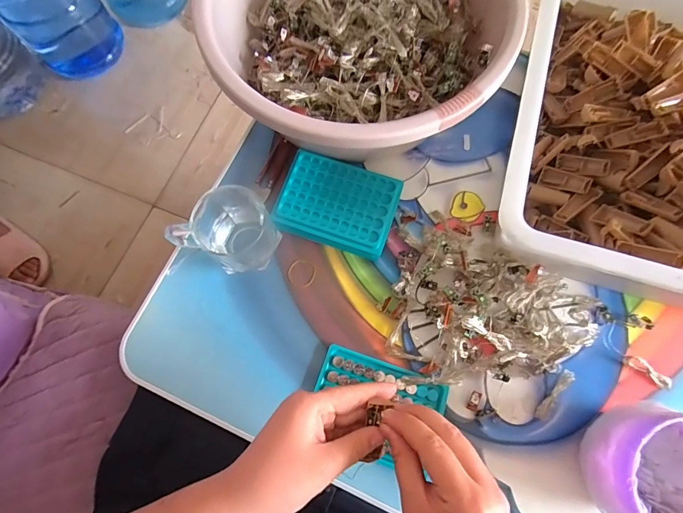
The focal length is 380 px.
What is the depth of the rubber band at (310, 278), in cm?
43.4
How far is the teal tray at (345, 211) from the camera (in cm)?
43.3
